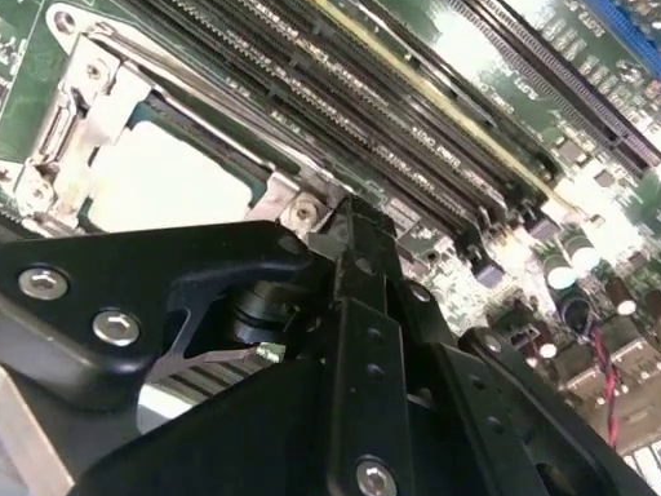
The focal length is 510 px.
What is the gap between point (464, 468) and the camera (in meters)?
0.078

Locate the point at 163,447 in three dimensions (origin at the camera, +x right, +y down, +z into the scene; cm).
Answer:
(-2.1, 2.5, 6.3)

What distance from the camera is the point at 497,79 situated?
13.7 centimetres

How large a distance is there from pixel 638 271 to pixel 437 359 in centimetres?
11.1

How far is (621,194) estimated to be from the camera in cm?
15.6

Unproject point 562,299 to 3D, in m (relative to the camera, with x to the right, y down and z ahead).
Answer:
(0.080, 0.018, 0.177)

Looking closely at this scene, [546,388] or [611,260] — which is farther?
[611,260]

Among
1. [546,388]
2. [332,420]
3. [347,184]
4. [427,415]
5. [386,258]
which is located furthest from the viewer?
[347,184]

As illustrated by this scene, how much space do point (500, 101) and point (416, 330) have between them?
0.071 m

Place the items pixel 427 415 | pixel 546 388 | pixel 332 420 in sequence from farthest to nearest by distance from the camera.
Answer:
pixel 546 388, pixel 427 415, pixel 332 420

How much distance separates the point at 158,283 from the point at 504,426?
0.062 metres

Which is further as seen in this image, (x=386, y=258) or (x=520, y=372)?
(x=386, y=258)

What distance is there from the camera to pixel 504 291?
0.179 metres

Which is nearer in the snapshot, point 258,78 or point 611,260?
point 258,78

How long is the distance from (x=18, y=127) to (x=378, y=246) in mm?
114

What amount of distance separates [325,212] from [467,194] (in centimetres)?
4.4

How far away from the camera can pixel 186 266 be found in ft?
0.300

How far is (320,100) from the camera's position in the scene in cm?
14.2

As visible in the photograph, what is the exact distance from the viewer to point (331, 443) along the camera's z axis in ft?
0.220

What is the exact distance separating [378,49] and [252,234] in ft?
0.201

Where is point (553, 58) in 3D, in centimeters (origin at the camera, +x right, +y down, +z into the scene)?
(5.5, -4.7, 12.7)

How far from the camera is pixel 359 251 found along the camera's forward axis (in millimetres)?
132

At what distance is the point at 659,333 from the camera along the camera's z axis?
17.6 cm
